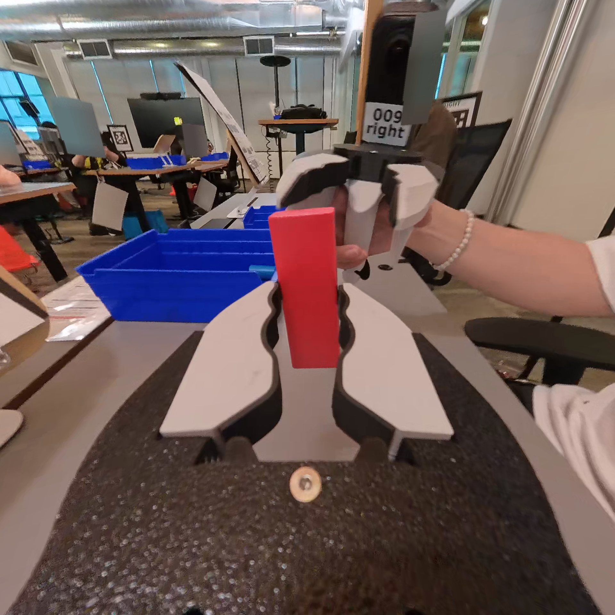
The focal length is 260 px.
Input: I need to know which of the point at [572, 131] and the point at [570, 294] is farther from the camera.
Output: the point at [572, 131]
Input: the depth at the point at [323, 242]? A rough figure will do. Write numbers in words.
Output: twelve centimetres
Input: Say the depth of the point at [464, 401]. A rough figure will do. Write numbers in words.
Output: seven centimetres
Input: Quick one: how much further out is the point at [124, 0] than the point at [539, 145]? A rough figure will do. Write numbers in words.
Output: eighty-six centimetres
